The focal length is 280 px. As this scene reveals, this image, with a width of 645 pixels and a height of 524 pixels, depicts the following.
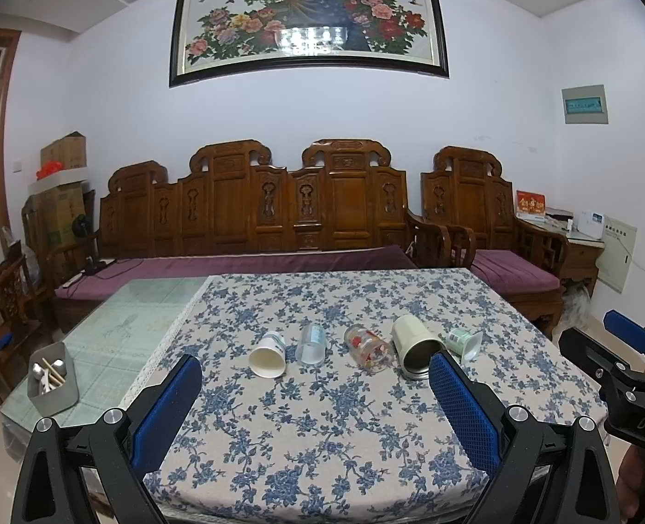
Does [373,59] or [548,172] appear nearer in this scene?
[373,59]

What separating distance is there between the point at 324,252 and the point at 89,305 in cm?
133.8

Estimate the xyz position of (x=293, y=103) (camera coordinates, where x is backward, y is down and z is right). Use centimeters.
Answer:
(-152.4, -96.8, -17.2)

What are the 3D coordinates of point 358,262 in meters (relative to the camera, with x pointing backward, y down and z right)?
(-1.424, 0.003, 0.180)

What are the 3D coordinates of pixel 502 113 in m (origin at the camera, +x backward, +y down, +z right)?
(-1.506, -1.065, 1.274)

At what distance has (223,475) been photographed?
0.974 feet

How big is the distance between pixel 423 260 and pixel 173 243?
1482 mm

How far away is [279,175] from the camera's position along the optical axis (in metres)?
1.61

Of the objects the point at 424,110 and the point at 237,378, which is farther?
the point at 424,110

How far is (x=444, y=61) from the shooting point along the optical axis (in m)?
1.41

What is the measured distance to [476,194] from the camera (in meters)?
1.62

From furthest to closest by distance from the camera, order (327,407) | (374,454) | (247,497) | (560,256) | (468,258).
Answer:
1. (560,256)
2. (468,258)
3. (327,407)
4. (374,454)
5. (247,497)

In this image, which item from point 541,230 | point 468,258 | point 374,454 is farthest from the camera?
point 541,230

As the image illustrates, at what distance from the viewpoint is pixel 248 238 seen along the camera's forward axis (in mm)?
1635

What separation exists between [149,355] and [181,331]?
11.4 centimetres

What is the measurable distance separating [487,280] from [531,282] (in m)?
0.28

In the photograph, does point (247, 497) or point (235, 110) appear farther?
point (235, 110)

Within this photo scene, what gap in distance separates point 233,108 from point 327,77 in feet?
1.99

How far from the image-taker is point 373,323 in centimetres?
69.2

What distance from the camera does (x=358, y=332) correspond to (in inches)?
21.94

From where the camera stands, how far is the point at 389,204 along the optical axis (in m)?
1.63

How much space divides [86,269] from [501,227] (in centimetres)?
274.0

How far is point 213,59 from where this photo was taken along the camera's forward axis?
4.581ft
